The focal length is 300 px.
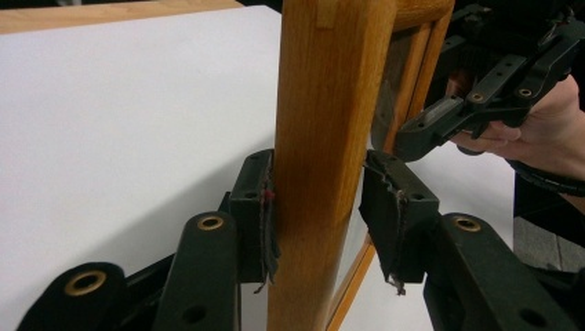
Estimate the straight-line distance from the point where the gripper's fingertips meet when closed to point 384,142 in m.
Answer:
0.056

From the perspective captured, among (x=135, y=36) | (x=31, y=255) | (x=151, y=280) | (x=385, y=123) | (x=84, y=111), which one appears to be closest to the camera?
(x=151, y=280)

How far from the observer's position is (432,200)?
0.235 feet

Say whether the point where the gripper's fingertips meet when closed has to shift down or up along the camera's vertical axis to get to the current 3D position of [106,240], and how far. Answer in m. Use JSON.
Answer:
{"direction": "down", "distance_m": 0.038}

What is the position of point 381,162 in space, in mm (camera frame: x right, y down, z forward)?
(27, -1, 92)

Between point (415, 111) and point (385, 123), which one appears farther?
point (415, 111)

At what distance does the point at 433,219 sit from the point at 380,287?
0.163m

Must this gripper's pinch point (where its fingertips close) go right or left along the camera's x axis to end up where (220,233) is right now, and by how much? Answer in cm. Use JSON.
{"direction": "left", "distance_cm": 2.6}

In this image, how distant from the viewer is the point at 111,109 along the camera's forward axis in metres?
0.256

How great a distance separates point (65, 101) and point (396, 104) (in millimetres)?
263

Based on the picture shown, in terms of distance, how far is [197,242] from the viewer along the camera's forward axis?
6.4 centimetres

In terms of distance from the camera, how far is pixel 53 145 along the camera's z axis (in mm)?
215

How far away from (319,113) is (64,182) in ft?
0.675

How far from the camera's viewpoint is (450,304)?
0.066m

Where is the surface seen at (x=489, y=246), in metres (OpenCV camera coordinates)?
(0.040, 0.017, 0.061)

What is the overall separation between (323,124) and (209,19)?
0.451m

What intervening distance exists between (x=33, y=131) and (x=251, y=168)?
0.220 metres

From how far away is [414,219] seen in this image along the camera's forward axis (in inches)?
2.87

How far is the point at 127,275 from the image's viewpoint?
0.560ft

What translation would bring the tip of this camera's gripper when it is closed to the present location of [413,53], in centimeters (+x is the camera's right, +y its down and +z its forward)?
(4.5, -5.8, 2.0)

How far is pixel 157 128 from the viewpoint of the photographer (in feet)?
0.847

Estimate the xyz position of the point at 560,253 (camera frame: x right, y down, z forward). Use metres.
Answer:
(1.164, 0.379, 1.291)

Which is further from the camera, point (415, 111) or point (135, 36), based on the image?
point (135, 36)

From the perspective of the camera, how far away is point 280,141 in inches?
2.98

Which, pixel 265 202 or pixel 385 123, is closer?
pixel 265 202

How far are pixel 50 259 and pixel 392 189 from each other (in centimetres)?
18.6

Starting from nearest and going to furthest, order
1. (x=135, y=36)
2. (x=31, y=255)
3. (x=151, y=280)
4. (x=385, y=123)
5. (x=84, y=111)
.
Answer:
(x=151, y=280) → (x=385, y=123) → (x=31, y=255) → (x=84, y=111) → (x=135, y=36)
